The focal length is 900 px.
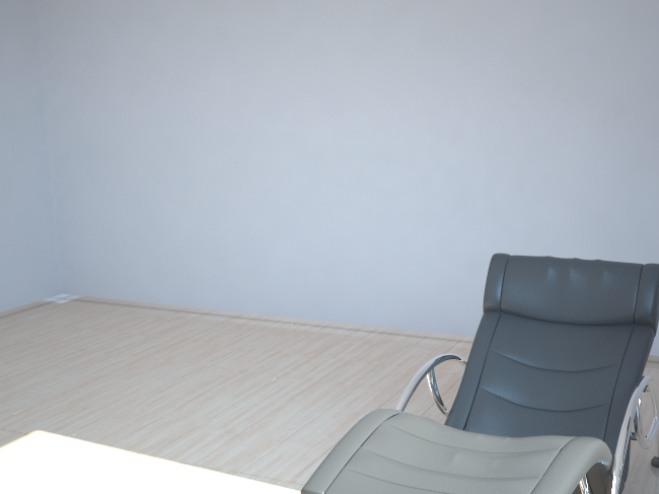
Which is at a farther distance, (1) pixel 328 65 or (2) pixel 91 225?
(2) pixel 91 225

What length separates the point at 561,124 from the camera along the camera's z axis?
17.7 feet

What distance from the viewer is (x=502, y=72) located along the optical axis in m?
5.50

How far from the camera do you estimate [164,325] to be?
21.5 feet

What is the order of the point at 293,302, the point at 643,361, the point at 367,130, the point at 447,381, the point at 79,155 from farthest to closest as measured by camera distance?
the point at 79,155, the point at 293,302, the point at 367,130, the point at 447,381, the point at 643,361

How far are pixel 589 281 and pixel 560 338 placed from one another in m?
0.28

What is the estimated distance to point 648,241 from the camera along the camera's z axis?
5270 mm

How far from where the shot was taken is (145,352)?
589 cm

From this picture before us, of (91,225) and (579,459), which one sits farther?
(91,225)

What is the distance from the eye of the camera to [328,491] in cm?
228

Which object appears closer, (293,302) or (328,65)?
(328,65)

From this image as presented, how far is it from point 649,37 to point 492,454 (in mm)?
3456

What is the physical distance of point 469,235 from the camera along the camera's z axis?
5.78 m

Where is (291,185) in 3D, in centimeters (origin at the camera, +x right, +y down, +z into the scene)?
(-26, -43, 630)

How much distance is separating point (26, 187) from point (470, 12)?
365cm

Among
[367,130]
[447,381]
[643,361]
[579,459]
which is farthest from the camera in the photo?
[367,130]

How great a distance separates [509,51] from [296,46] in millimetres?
1475

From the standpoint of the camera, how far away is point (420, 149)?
583 centimetres

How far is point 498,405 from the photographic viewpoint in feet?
11.3

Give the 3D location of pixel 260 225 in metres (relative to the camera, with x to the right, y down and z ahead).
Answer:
(-0.49, -0.15, 6.48)

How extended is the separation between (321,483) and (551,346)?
5.26 feet

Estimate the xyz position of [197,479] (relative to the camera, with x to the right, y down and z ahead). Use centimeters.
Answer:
(-58, 102, 398)

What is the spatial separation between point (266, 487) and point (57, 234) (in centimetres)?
411
